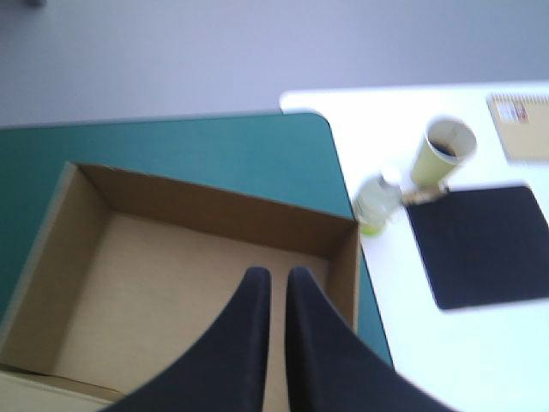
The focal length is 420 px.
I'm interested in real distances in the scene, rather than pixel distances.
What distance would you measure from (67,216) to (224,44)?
1.177 ft

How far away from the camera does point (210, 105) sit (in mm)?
585

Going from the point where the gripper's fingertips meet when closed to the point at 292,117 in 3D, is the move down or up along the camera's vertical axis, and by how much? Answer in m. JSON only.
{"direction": "up", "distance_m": 0.126}

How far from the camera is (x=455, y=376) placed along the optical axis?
0.464m

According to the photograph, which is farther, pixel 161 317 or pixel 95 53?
pixel 95 53

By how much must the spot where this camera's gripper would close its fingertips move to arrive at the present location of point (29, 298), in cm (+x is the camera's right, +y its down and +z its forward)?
(-20.7, 6.2, 23.8)

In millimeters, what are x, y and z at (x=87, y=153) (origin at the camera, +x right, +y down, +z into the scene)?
(-230, -41, 528)

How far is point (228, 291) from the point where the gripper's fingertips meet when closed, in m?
0.353

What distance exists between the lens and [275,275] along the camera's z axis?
474mm

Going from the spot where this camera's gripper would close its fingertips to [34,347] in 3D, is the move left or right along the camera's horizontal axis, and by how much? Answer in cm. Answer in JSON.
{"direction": "left", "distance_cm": 21.3}

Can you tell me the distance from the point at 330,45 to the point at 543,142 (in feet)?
1.125

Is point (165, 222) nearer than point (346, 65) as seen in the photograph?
Yes

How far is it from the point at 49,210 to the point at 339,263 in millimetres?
334

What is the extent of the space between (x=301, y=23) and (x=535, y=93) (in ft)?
1.241

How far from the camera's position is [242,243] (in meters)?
0.488

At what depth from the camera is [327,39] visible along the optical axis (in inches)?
26.15

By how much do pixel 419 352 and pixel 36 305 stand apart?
0.388m

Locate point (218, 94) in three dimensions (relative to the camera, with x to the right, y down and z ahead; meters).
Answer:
(-0.078, -0.127, 0.592)

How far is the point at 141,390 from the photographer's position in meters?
0.064

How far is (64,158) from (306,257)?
0.318 m

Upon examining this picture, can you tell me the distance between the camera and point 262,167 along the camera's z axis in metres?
0.537

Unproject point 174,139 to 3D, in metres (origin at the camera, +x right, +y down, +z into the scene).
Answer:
(-0.128, -0.060, 0.545)

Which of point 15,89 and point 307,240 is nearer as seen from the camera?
point 307,240

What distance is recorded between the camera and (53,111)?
1.827 ft

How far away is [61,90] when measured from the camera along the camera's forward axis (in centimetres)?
57.4
